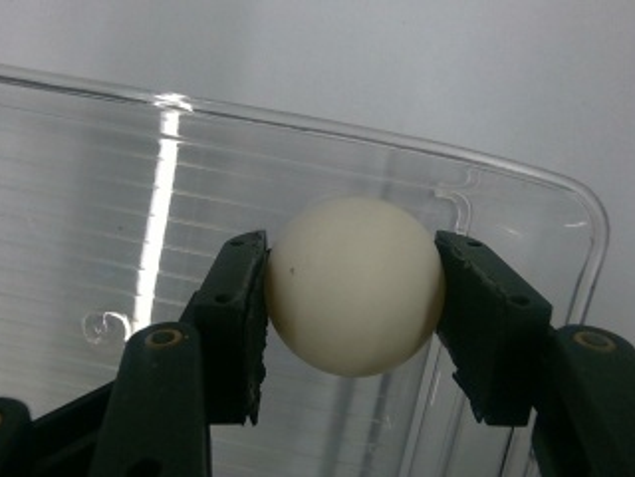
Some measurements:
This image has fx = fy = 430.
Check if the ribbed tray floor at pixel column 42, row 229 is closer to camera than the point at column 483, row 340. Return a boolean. False
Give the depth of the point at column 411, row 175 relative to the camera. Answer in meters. 0.156 m or so.
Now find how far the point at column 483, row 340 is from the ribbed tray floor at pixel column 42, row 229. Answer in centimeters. Looks like 16.2 cm.
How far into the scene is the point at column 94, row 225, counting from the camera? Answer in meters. Roughly 0.162 m.
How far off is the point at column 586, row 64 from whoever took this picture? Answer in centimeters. 14.9 cm, roughly.
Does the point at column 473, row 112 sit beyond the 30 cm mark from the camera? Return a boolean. False
